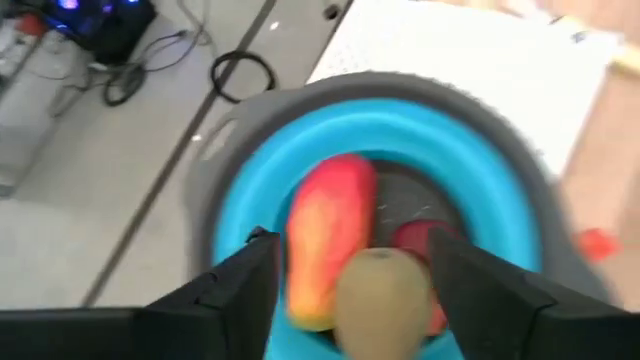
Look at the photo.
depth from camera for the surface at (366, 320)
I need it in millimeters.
Estimated at 158 millimeters.
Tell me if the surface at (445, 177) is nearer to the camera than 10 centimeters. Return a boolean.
false
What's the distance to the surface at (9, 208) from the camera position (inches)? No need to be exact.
Looks like 78 inches.
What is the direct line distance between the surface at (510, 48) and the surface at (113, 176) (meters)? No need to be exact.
About 2.01 meters.
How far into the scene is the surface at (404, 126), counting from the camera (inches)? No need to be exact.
It's 8 inches away.
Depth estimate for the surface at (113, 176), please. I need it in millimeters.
1779 millimeters.
